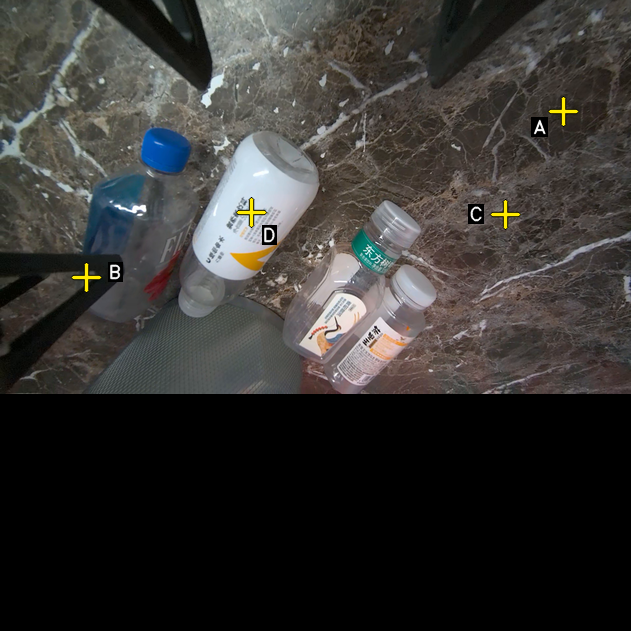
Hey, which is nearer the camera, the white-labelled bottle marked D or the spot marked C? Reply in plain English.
The nearer one is the white-labelled bottle marked D.
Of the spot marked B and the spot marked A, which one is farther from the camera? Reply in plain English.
The spot marked A is further away.
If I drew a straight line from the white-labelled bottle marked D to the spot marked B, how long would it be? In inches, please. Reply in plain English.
About 4.6 inches.
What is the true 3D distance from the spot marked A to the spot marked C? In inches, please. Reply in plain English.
Looks like 3.5 inches.
